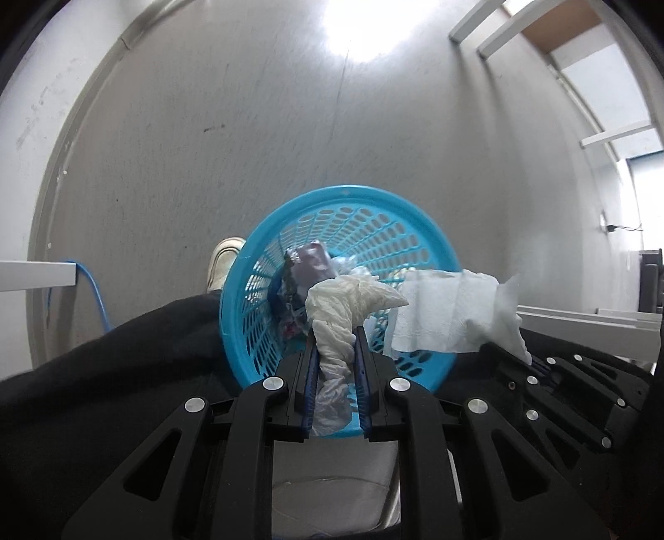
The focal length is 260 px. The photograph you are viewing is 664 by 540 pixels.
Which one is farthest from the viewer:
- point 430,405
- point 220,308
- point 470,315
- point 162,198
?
point 162,198

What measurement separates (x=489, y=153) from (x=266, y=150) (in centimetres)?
64.2

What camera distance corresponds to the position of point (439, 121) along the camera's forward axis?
0.568m

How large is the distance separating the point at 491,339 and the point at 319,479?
1.938ft

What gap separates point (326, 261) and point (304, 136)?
0.320 m

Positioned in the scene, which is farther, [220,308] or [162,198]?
[162,198]

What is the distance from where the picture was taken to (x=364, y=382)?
0.266 feet

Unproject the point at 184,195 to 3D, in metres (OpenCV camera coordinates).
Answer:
(-0.301, -0.158, 0.427)

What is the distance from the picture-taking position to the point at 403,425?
0.063 m

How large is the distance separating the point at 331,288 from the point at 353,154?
473mm

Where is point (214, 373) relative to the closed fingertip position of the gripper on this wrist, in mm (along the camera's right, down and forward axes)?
(-109, 54, 70)

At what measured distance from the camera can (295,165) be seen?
18.94 inches

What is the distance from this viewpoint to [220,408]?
7.2 cm

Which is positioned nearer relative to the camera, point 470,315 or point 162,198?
point 470,315

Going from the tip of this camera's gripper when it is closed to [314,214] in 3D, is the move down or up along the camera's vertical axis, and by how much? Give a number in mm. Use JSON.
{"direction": "up", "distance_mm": 100}

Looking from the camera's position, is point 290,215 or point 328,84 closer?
point 290,215

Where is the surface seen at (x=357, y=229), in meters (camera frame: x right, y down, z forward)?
(0.030, -0.062, 0.345)

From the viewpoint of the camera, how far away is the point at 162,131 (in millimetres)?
405

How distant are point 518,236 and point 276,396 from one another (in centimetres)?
82.7

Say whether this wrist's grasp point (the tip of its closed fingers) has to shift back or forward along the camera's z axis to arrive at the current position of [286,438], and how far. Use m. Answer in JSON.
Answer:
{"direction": "back", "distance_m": 0.064}

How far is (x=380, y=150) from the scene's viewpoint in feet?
1.724

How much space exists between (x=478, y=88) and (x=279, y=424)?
3.415ft

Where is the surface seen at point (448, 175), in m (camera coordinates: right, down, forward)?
(0.288, -0.252, 0.569)

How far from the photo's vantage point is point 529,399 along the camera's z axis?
92 millimetres

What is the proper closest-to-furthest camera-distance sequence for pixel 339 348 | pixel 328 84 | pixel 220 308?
1. pixel 339 348
2. pixel 220 308
3. pixel 328 84

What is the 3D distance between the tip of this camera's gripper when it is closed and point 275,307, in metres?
0.313

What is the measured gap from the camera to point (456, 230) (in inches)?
22.49
